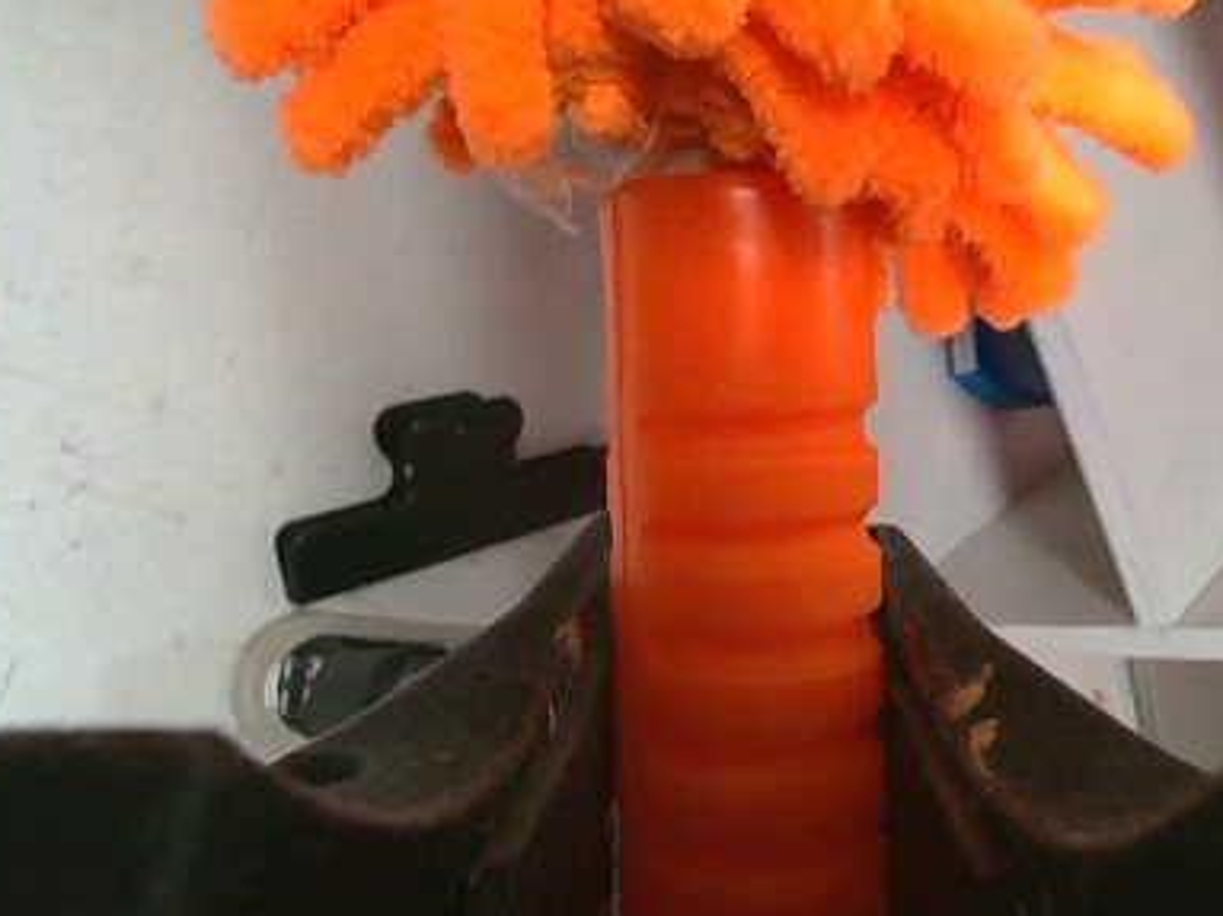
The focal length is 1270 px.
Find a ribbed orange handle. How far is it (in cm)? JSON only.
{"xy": [745, 295], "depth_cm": 10.2}
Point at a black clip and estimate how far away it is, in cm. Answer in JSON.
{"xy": [461, 496], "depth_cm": 34.5}
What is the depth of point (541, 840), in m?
0.070
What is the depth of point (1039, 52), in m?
0.088
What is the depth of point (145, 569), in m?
0.298
